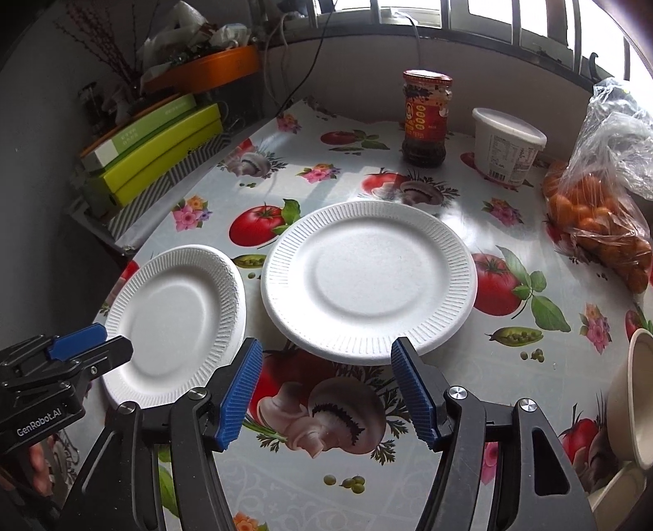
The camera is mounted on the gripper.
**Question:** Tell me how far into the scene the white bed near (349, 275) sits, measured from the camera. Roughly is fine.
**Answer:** Not in the image

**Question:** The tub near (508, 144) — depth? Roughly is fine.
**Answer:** 239 millimetres

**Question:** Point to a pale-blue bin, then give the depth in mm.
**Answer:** Pale-blue bin not found

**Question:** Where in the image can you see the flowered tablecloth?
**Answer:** (409, 485)

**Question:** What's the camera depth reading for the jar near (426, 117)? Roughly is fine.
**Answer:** 268 millimetres

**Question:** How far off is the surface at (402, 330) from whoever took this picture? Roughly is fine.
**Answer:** 162 millimetres

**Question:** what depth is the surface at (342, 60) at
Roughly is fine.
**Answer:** 414 millimetres

